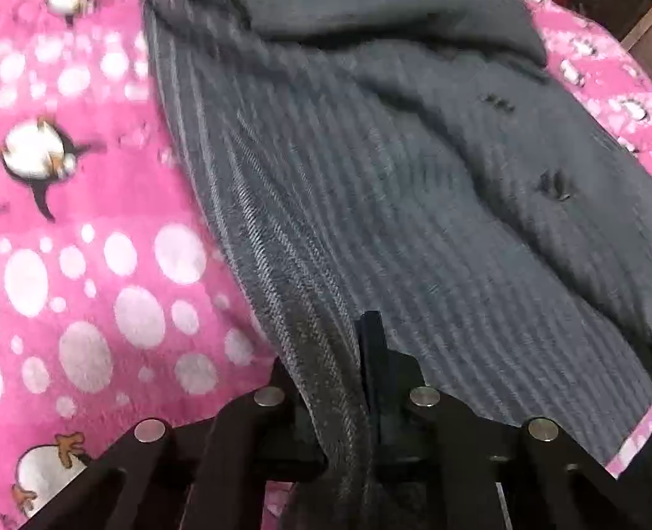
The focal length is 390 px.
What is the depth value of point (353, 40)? Around 193 mm
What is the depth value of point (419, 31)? Around 218 mm
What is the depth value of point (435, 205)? Around 157 mm
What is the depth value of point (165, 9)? Around 152 mm
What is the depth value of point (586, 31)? Around 458 mm
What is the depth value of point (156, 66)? Around 156 mm
